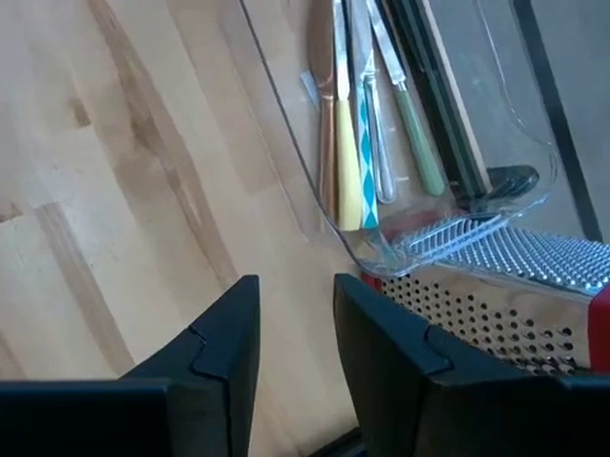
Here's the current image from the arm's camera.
Could you figure out which of the red-topped metal grater at (572,298) and the spot at (393,192) is farther away?
spot at (393,192)
For this image, determine the depth of the spot at (591,93). In centimetres, please.
162.3
From where this photo was taken, how far away is the spot at (590,100) in centimetres?
162.2
